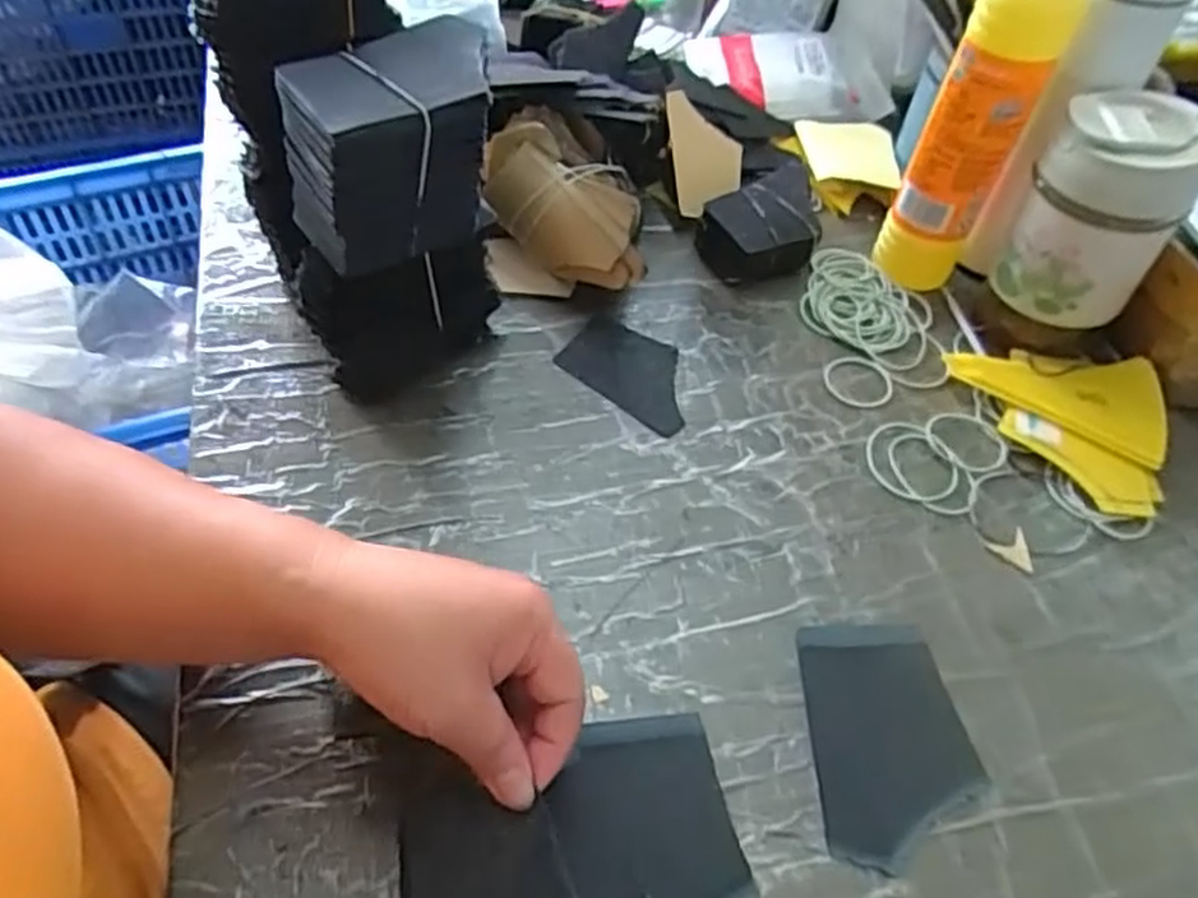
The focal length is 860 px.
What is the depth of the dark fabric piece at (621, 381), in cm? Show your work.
Opposite edges: (566, 344), (684, 424)
True span ≈ 9.0 cm
Span in pixels = √((684 − 566)² + (424 − 344)²) = 143 px
Distance from the camera = focal length × true span / span in pixels = 860 × 9.0 / 143 = 54.1 cm
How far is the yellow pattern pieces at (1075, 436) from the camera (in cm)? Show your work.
Opposite edges: (947, 374), (1157, 374)
True span ≈ 12.5 cm
Span in pixels = 1157 − 947 = 210 px
Distance from the camera = focal length × true span / span in pixels = 860 × 12.5 / 210 = 51.2 cm
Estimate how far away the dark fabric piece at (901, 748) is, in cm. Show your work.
Opposite edges: (847, 625), (887, 871)
True span ≈ 11.4 cm
Span in pixels = √((887 − 847)² + (871 − 625)²) = 249 px
Distance from the camera = focal length × true span / span in pixels = 860 × 11.4 / 249 = 39.4 cm
